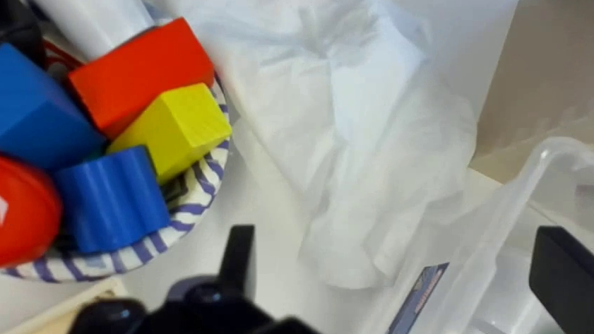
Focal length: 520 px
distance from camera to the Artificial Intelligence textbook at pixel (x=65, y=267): Not in this picture
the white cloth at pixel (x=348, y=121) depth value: 275 mm
